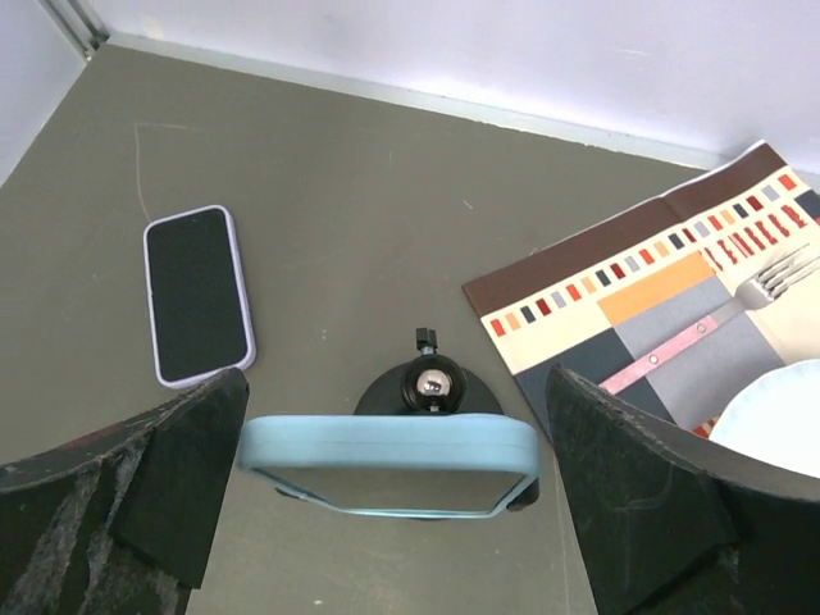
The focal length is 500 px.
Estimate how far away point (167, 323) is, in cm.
39.5
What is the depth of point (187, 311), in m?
0.40
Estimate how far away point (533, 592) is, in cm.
32.7
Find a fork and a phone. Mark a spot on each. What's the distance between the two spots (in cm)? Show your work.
Fork: at (775, 278), depth ≈ 39.5 cm
Phone: at (197, 297), depth ≈ 40.1 cm
Offset across the image ≈ 46.2 cm
Depth offset = 40.1 - 39.5 = 0.6 cm
Straight-line distance = √(offset across the image² + depth offset²) = √(46.2² + 0.6²) = 46.2 cm
